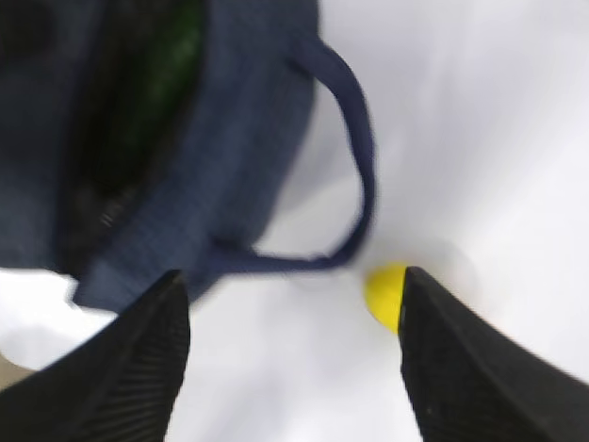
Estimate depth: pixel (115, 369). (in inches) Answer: 3.0 in from the camera.
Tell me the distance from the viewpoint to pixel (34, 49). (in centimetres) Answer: 21.5 cm, roughly.
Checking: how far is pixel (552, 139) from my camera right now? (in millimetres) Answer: 315 mm or so.
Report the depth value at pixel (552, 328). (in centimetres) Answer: Approximately 30.9 cm.
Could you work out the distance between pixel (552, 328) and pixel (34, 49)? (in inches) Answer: My estimate is 13.4 in.
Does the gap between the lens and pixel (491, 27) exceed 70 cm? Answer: no
